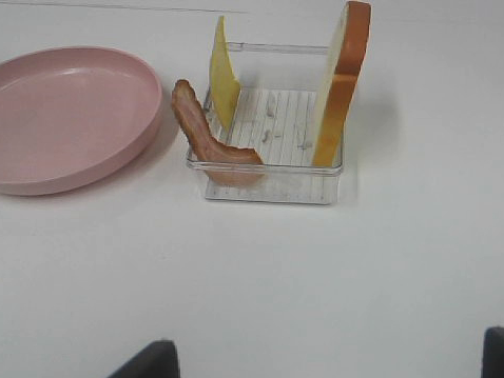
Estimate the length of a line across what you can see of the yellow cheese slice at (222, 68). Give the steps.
Real span ≈ 9.5 cm
Opposite edges: (216, 25), (230, 125)
Span in the image = sqrt((230 - 216)^2 + (125 - 25)^2) = 101 px
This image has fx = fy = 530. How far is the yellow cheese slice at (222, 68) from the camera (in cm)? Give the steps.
Distance from the camera = focal length * real span / span in the image = 530 * 9.5 / 101 = 49.9 cm
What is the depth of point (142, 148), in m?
0.500
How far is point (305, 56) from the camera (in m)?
0.556
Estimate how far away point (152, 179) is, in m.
0.495
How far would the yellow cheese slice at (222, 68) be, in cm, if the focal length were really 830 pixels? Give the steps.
Distance from the camera = focal length * real span / span in the image = 830 * 9.5 / 101 = 78.1 cm
